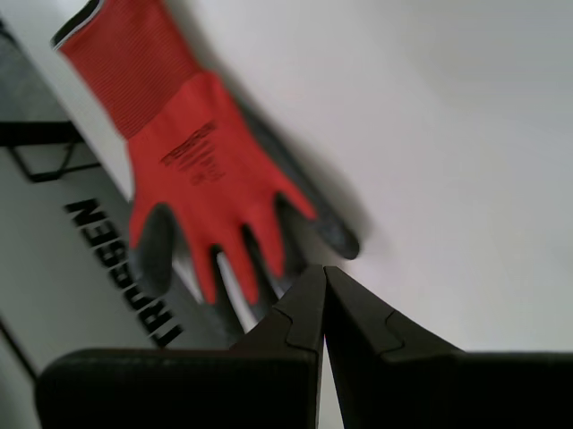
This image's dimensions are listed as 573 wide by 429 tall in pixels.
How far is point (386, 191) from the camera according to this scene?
21.1cm

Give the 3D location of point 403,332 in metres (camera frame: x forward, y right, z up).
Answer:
(0.064, 0.020, -0.021)

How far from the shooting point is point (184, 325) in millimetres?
549

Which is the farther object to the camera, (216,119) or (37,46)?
(37,46)

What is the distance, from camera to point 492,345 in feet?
0.694

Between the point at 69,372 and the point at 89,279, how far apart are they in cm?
52.3

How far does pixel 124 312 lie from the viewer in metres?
0.491

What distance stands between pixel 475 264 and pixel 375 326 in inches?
6.56

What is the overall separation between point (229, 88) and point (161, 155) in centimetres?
6.4

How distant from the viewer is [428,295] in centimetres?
21.9

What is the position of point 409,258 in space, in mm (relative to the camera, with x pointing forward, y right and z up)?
(217, 74, -27)

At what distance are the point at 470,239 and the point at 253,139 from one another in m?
0.141

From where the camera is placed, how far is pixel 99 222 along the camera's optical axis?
53.9 centimetres

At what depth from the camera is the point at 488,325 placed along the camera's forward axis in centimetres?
21.0

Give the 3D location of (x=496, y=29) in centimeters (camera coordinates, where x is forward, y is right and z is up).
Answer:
(17.3, 10.3, 9.4)

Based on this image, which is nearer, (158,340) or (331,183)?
(331,183)

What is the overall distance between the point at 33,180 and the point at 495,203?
57.8cm

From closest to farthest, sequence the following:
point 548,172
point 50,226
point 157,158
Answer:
point 548,172, point 157,158, point 50,226

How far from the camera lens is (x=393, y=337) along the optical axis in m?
0.062

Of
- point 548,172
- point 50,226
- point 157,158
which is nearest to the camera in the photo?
point 548,172

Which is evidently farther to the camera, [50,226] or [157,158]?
[50,226]

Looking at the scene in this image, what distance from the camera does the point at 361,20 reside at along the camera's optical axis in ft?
0.633

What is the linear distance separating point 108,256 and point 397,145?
1.560 feet
